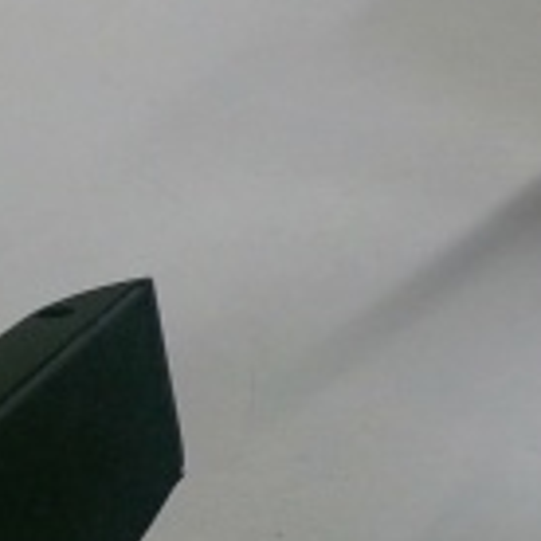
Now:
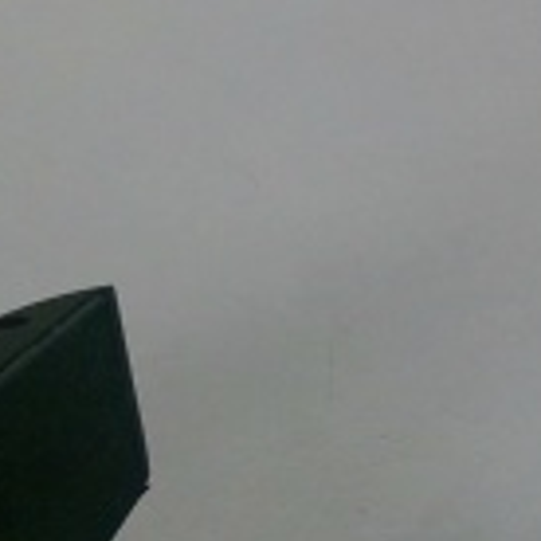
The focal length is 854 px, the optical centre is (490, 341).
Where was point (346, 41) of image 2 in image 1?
[273, 53]
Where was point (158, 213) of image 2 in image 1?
[78, 241]
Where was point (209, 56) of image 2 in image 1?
[133, 76]
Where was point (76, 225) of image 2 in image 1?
out of view
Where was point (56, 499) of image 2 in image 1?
on the gripper
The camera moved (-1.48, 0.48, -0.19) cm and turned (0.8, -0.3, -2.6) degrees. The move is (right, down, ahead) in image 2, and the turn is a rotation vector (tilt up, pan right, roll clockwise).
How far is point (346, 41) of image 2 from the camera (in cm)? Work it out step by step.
In image 1: (273, 53)
Lens distortion: small
Corrected for the turn = (273, 53) rotated by (-0.8, 0.3, 2.6) degrees = (292, 57)
Parallax in x = 292 - 346 = -54 px
Pixels from centre = 292 - 490 = -198 px
Depth = (focal length * move right - pixels from centre * move ahead) / parallax = (854 * (-1.48) - (-198) * (-0.19)) / (-54) = (-1263.92 - 37.62) / (-54) = -1301.54 / (-54) = 24.1 cm
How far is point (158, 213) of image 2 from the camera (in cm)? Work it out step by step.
In image 1: (78, 241)
Lens distortion: small
Corrected for the turn = (78, 241) rotated by (-0.8, 0.3, 2.6) degrees = (89, 235)
Parallax in x = 89 - 158 = -69 px
Pixels from centre = 89 - 490 = -401 px
Depth = (focal length * move right - pixels from centre * move ahead) / parallax = (854 * (-1.48) - (-401) * (-0.19)) / (-69) = (-1263.92 - 76.19) / (-69) = -1340.11 / (-69) = 19.4 cm
